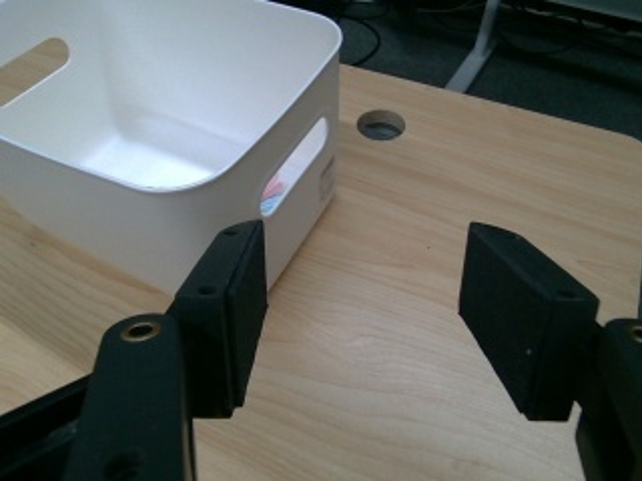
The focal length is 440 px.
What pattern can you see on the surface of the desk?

The desk has a light wood-grain pattern.

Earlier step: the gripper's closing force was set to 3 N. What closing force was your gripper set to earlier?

The closing force was set to 3 N.

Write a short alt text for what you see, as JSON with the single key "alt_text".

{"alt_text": "A robot gripper's open black jaws over a wooden desk with a white plastic container on it"}

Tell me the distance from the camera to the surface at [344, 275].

13.5 inches

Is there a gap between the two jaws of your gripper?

Yes, the two jaws are apart with a gap between them.

